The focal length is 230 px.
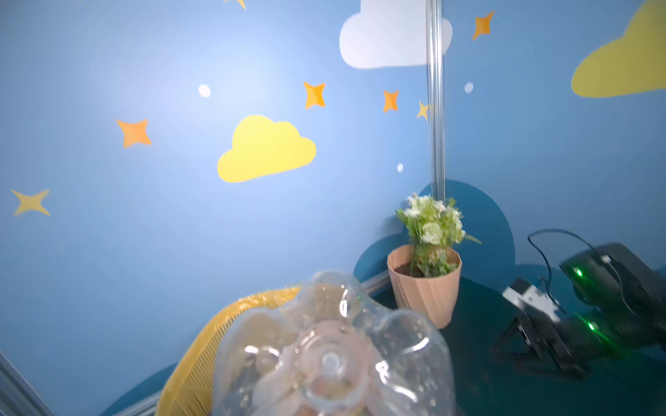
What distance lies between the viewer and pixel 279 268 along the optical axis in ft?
2.128

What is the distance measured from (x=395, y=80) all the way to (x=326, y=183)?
0.350 meters

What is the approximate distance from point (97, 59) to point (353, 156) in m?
0.542

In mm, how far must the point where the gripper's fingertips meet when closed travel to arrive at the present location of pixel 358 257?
689

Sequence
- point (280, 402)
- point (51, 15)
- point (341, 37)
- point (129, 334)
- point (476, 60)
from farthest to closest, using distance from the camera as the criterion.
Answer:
1. point (476, 60)
2. point (341, 37)
3. point (129, 334)
4. point (51, 15)
5. point (280, 402)

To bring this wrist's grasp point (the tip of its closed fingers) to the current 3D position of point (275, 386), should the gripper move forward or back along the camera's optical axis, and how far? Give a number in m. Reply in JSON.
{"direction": "back", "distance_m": 0.034}

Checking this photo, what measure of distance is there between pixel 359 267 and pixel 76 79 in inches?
29.36

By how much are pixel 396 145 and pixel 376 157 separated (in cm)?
8.7

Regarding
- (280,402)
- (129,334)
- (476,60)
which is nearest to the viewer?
(280,402)

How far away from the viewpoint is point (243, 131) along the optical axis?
0.517m

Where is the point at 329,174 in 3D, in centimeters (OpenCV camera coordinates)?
(0.4, -13.3, 64.6)

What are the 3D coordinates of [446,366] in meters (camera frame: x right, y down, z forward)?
(0.040, 0.044, 0.078)

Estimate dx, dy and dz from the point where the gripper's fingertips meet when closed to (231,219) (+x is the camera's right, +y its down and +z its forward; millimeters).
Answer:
(-228, -65, 461)

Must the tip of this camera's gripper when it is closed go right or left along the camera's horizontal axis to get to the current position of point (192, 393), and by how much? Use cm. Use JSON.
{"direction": "left", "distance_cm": 19.3}

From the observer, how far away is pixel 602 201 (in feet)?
1.779

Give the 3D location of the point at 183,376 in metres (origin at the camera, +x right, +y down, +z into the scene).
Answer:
(-0.203, 0.195, 0.326)

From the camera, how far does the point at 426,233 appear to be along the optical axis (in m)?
0.607

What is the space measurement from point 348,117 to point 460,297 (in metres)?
0.619

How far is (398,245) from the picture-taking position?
2.802ft

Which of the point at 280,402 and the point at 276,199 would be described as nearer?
the point at 280,402

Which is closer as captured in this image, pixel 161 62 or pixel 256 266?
pixel 161 62

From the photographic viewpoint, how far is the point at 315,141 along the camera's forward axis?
0.603 meters

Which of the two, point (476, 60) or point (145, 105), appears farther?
point (476, 60)

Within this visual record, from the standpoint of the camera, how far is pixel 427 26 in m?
0.687

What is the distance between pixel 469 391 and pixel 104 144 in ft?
2.793

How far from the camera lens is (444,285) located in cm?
58.2

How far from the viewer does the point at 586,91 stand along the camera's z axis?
20.15 inches
